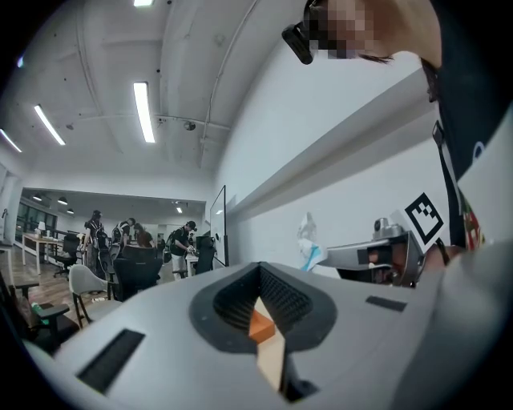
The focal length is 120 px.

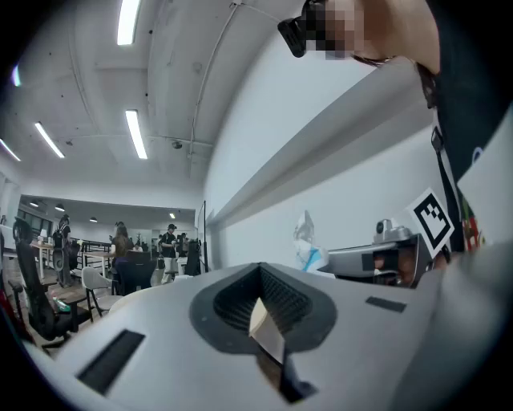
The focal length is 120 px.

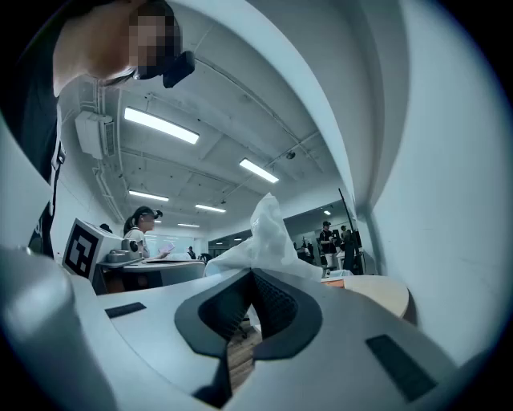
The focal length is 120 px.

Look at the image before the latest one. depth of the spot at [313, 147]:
0.51 meters.
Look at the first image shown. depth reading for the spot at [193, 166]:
3.15 meters.
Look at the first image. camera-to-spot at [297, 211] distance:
0.78 meters.
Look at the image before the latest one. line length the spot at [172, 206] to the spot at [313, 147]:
3.69 meters.
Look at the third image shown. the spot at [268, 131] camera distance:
2.22 meters.
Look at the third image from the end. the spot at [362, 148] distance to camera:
0.42 meters.
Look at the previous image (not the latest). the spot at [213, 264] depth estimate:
2.32 meters.
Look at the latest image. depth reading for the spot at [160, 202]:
4.97 meters.
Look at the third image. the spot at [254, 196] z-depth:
5.30 meters.
